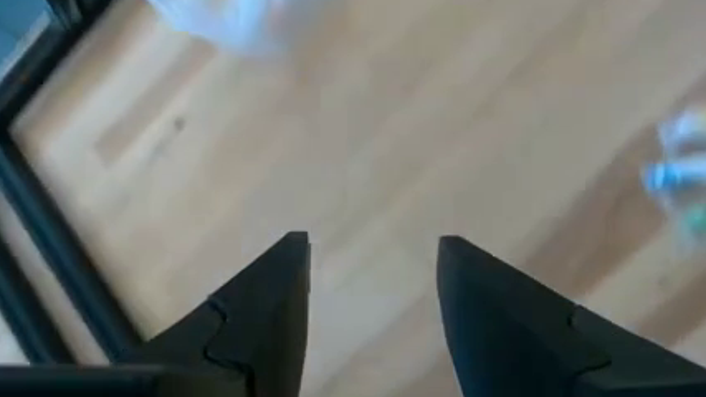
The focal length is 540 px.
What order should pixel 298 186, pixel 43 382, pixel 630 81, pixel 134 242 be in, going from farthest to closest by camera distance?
pixel 134 242, pixel 298 186, pixel 630 81, pixel 43 382

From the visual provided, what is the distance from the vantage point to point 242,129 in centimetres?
35.3

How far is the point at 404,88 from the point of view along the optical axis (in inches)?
12.80

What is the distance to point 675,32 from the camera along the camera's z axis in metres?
0.287

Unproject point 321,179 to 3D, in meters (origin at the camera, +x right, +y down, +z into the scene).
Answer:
(-0.020, -0.012, 0.336)

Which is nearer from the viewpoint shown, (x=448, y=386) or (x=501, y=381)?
(x=501, y=381)

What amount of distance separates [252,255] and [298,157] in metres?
0.070

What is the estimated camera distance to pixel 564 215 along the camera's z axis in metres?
0.296

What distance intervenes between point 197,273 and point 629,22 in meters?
0.299

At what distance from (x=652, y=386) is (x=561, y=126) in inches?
10.76

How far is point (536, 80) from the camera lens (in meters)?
0.304

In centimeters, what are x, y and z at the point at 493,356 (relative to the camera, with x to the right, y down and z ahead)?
(2.0, 2.2, 7.7)

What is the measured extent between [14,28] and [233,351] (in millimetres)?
1877

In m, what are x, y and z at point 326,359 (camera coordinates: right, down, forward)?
(-0.017, 0.097, 0.327)

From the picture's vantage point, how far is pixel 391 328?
31.8cm

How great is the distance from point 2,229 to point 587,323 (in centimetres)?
43.7

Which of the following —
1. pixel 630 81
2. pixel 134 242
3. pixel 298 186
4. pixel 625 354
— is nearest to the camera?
pixel 625 354

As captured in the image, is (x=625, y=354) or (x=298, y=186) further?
(x=298, y=186)

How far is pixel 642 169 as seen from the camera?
287 millimetres

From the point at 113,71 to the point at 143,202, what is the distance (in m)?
0.103

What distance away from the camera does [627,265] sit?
11.28 inches

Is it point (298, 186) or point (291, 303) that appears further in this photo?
point (298, 186)

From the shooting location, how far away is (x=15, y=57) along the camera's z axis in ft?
1.283
